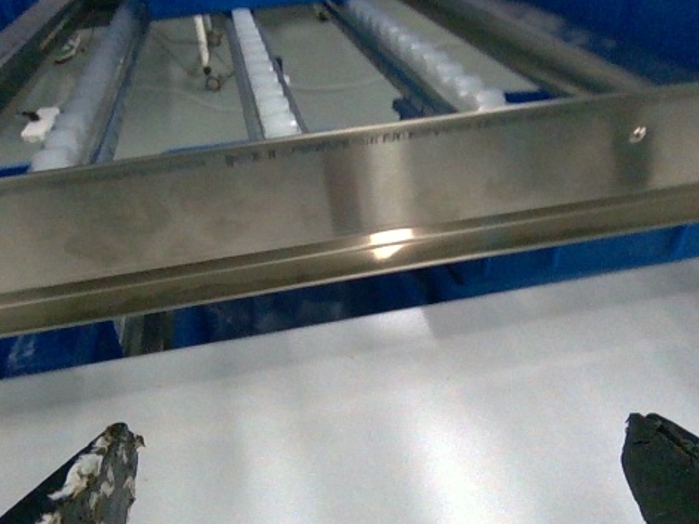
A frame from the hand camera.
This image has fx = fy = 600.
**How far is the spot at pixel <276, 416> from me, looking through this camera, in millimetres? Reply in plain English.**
The spot at pixel <276, 416> has a depth from the camera of 385 millimetres.

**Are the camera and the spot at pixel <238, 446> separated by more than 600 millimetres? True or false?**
False

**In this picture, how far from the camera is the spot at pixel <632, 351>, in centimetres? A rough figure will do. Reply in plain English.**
Measured from the camera, the spot at pixel <632, 351> is 43 centimetres away.

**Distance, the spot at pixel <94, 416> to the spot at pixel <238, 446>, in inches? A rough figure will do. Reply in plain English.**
Going straight from the spot at pixel <94, 416> to the spot at pixel <238, 446> covers 4 inches.

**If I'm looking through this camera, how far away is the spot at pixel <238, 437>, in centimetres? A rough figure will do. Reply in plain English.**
The z-distance from the camera to the spot at pixel <238, 437> is 37 centimetres.

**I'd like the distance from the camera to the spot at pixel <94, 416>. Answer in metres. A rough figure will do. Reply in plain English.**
From the lens, the spot at pixel <94, 416> is about 0.39 metres away.

